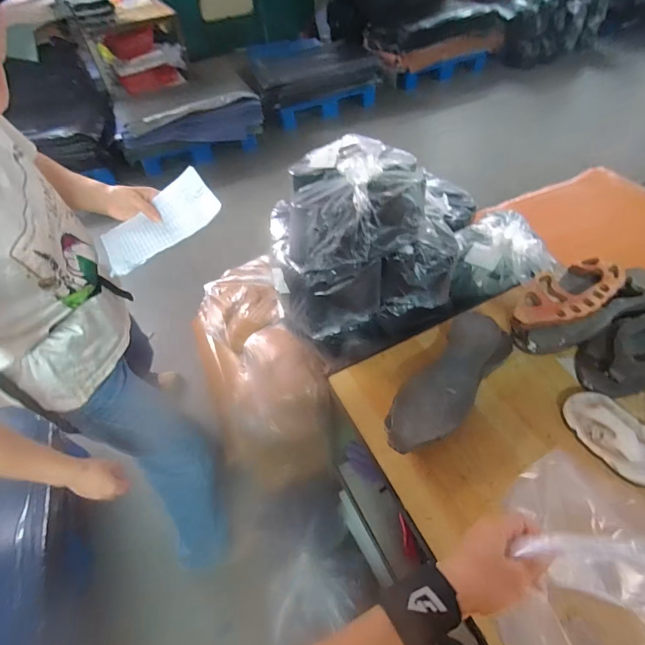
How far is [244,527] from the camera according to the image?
46.30 inches

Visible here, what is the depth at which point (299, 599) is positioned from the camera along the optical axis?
96.8cm

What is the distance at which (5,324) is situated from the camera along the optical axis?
20.89 inches

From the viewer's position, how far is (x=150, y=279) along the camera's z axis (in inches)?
90.23

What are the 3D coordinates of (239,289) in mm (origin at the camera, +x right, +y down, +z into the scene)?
(-217, -88, 1015)

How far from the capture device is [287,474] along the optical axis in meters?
1.194

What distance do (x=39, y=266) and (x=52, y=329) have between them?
0.419ft

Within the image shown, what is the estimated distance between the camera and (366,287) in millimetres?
727

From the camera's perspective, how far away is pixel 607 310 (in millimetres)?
699

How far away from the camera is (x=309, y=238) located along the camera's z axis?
0.640 metres

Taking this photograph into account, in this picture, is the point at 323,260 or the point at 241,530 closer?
the point at 323,260

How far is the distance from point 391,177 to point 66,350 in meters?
0.639

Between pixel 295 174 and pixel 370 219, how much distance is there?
16.8 cm

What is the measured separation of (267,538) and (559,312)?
1.010 metres

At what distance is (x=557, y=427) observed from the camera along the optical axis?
665 mm

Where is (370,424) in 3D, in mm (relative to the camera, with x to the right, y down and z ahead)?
(84, 176, 670)

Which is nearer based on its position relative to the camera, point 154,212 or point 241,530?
point 154,212

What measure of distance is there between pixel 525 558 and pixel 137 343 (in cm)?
106.9

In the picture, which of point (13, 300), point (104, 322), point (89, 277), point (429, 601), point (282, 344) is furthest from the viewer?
point (282, 344)

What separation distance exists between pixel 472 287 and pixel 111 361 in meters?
0.797

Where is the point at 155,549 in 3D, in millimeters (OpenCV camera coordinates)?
(-505, 684, 1168)

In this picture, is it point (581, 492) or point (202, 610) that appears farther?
point (202, 610)

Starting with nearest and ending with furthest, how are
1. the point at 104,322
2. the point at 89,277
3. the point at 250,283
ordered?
1. the point at 89,277
2. the point at 104,322
3. the point at 250,283
